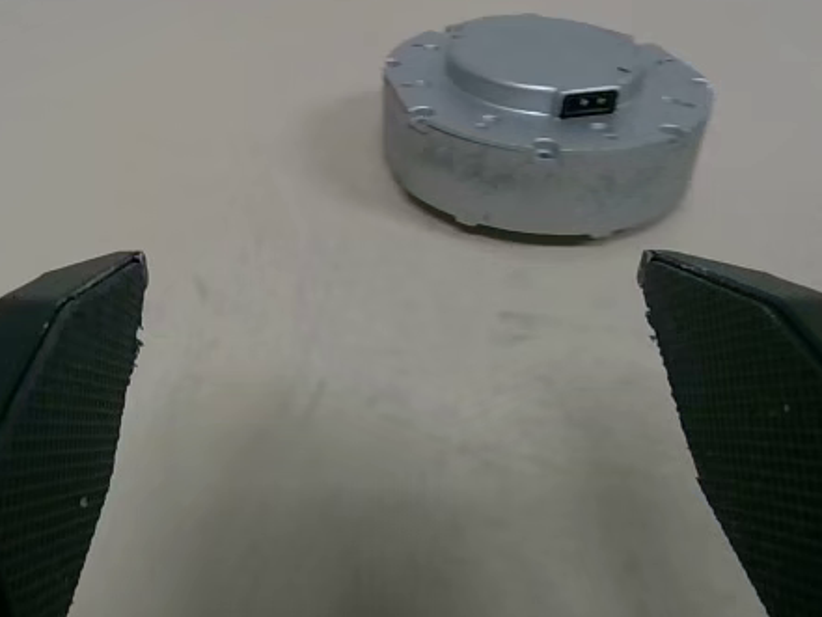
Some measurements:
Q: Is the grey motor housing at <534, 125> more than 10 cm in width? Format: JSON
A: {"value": false}
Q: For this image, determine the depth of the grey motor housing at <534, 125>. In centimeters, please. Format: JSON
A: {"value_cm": 18.1}
